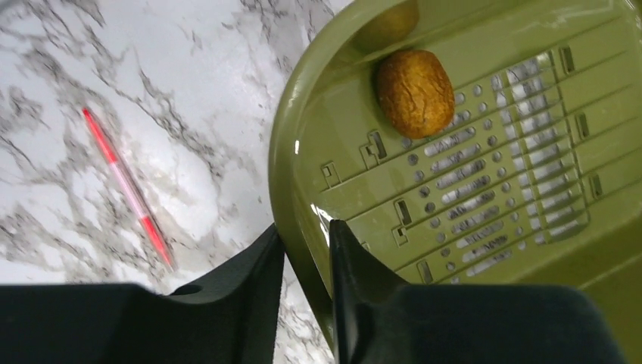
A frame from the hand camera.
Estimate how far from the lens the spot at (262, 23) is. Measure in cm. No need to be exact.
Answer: 26 cm
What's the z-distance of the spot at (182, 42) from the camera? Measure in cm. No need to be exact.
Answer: 26 cm
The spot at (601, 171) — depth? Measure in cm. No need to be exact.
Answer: 32 cm
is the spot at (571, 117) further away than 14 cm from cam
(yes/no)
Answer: yes
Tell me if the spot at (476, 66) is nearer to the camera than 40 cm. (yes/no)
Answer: yes
